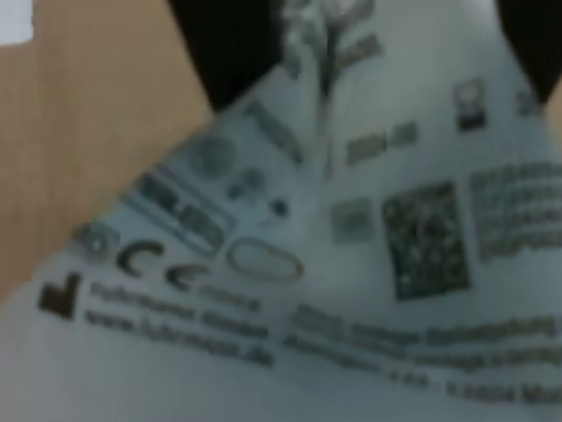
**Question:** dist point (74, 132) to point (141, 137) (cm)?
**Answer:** 0.8 centimeters

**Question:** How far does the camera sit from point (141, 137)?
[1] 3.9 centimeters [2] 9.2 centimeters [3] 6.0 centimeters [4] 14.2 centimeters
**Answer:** [4] 14.2 centimeters

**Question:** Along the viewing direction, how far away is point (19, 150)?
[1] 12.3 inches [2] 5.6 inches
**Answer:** [2] 5.6 inches

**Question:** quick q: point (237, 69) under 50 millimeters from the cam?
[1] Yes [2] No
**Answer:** [2] No

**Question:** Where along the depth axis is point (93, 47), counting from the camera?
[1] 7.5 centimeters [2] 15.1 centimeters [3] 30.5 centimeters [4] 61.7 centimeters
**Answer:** [2] 15.1 centimeters

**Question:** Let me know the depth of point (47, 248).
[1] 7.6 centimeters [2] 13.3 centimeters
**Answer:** [2] 13.3 centimeters

